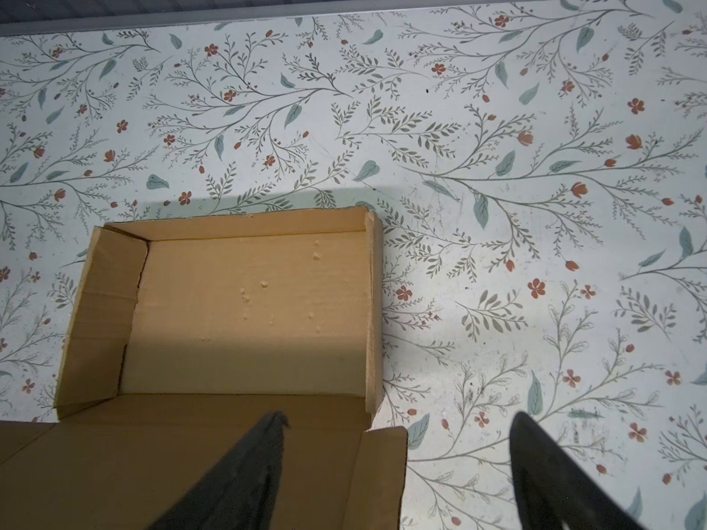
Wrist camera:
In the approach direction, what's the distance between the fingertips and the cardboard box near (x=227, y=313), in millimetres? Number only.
194
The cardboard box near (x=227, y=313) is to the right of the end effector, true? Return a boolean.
False
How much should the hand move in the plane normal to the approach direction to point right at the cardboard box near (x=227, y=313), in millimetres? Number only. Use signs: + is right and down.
[-173, 101]
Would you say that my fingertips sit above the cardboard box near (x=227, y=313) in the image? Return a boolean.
False
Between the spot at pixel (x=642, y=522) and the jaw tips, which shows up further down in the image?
The spot at pixel (x=642, y=522)
